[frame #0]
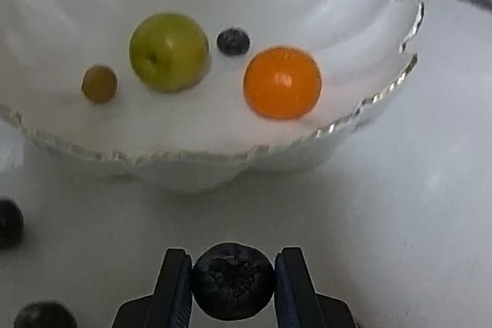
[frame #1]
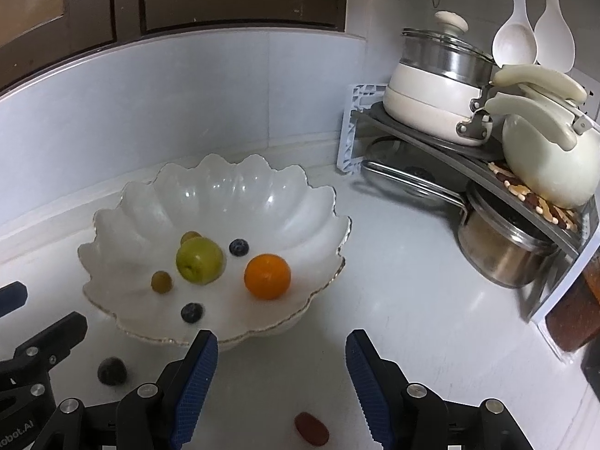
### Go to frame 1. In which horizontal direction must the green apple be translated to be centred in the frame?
right

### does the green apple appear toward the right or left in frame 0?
left

